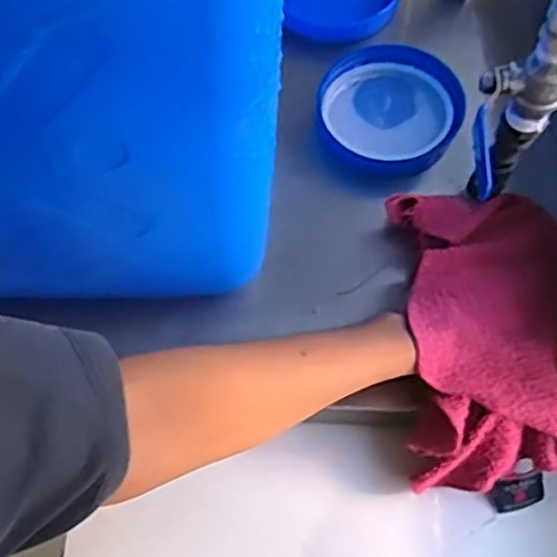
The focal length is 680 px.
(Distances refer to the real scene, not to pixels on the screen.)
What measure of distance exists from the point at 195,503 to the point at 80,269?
200 millimetres

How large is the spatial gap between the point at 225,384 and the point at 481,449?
0.23 m

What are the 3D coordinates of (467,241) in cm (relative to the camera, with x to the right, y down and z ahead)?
(14.6, -2.6, 56.7)

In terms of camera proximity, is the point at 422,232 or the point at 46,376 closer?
the point at 46,376

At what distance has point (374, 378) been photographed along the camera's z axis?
0.48 metres

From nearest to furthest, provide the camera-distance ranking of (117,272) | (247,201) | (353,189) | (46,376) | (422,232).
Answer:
(46,376), (247,201), (117,272), (422,232), (353,189)

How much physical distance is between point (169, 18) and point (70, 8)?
41 millimetres

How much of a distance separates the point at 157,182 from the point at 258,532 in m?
0.28

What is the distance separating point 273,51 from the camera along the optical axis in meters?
0.36

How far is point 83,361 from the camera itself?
0.31m

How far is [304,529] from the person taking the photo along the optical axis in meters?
0.52

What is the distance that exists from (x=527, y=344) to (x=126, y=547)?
33.0cm

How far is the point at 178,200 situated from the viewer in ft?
1.39

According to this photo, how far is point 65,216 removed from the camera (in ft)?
1.38

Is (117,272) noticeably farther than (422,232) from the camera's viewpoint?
No

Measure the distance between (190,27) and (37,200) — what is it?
153 mm

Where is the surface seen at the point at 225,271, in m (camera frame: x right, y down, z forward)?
(-0.041, -0.004, 0.515)

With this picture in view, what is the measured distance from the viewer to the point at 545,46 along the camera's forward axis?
0.47 meters

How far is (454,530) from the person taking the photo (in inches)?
20.73

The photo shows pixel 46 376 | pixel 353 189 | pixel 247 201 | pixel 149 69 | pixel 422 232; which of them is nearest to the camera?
pixel 46 376

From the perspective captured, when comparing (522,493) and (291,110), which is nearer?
(522,493)

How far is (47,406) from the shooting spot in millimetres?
279

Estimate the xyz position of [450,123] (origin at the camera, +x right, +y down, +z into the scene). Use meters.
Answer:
(0.141, -0.126, 0.618)
